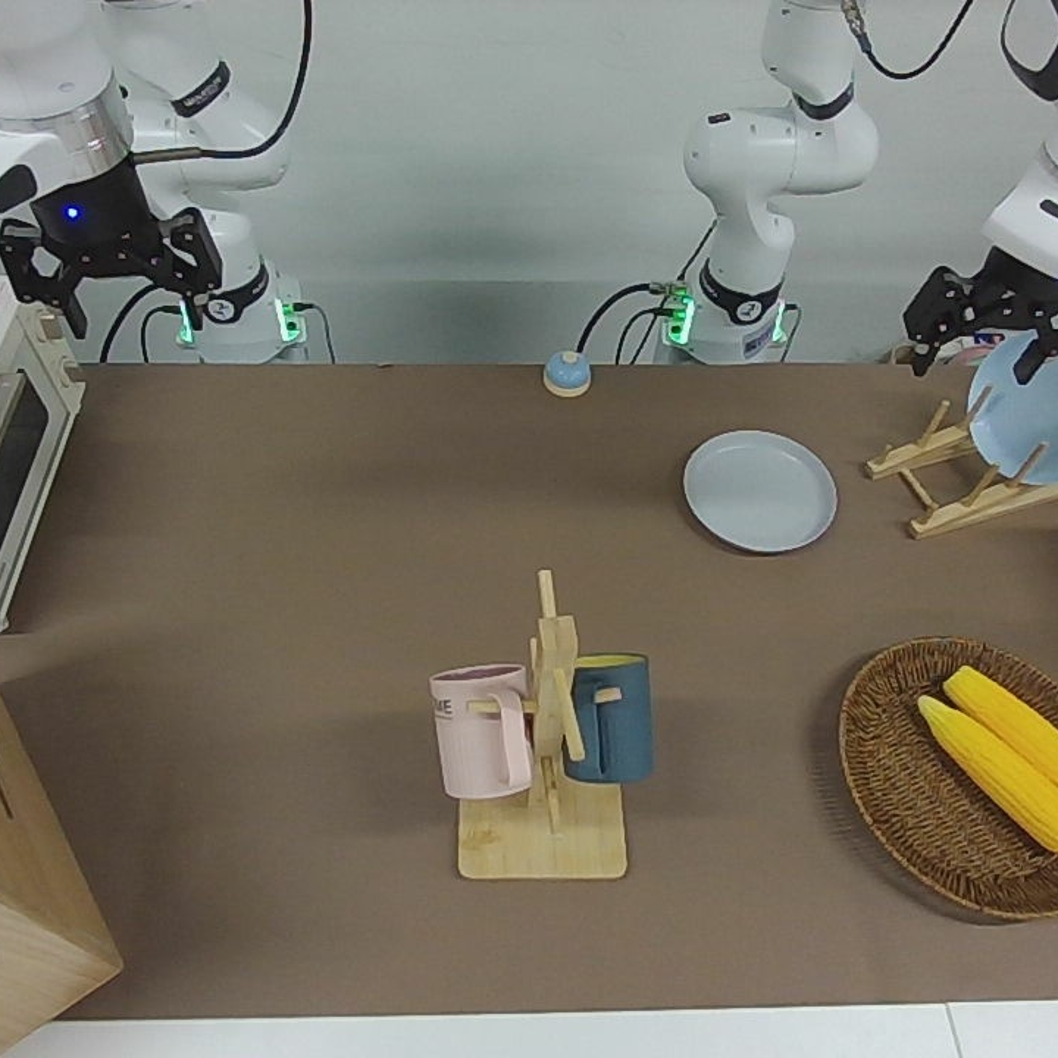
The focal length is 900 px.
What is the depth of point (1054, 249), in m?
0.612
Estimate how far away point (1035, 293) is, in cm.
69.0
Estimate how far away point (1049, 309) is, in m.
0.732
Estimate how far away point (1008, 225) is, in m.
0.626
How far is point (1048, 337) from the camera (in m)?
0.750
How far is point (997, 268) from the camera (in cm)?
70.2
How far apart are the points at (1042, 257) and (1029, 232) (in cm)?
2.0
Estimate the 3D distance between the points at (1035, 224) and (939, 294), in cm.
10.8
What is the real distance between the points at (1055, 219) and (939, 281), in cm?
11.4
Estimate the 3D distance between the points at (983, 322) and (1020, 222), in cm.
13.0
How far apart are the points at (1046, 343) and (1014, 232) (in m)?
0.179
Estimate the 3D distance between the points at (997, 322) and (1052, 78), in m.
0.194
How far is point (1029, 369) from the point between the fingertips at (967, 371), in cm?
4.8
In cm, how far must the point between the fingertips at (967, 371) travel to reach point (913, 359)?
5.9
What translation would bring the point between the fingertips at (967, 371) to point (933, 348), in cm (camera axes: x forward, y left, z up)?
-3.5, 4.7, 1.3
